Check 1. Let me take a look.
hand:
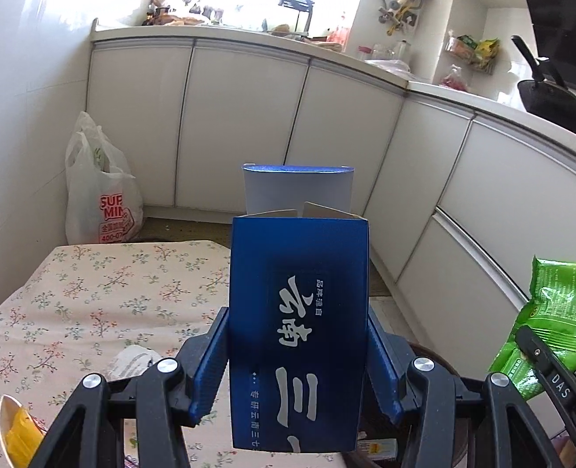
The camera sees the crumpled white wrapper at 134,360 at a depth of 11.2 inches.
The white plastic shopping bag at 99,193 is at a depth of 28.2 inches.
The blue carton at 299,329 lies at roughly 3.9 inches from the camera.
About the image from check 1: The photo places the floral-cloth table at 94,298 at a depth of 14.9 inches.
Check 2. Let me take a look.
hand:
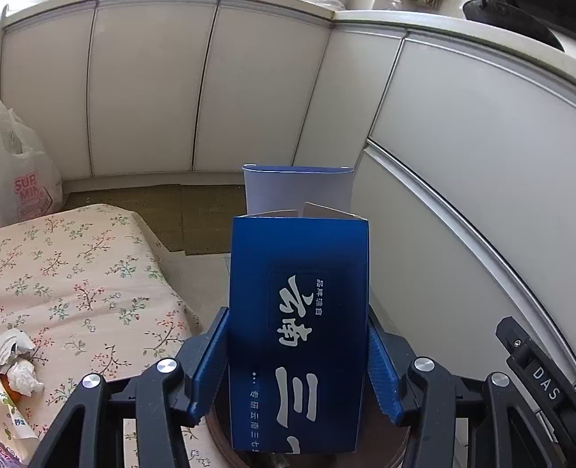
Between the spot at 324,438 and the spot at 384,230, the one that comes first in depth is the spot at 324,438.
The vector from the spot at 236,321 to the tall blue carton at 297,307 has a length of 1.0 inches.
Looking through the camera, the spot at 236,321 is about 4.0 inches away.
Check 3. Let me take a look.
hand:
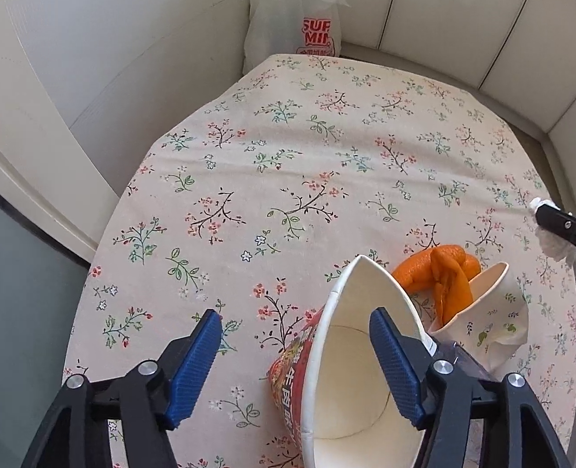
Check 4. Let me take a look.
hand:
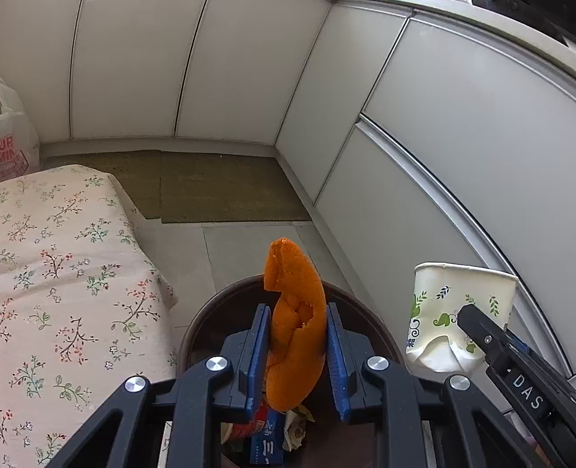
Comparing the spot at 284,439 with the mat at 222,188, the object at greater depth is the mat at 222,188.
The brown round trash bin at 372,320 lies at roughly 12.7 inches from the camera.
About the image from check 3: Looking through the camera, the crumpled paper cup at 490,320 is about 6.6 inches away.
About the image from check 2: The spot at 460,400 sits 2.3 inches from the camera.
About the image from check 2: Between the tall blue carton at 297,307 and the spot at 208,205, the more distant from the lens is the spot at 208,205.
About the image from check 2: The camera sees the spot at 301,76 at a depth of 33.7 inches.
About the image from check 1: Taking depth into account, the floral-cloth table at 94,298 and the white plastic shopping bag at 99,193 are 19.6 inches apart.
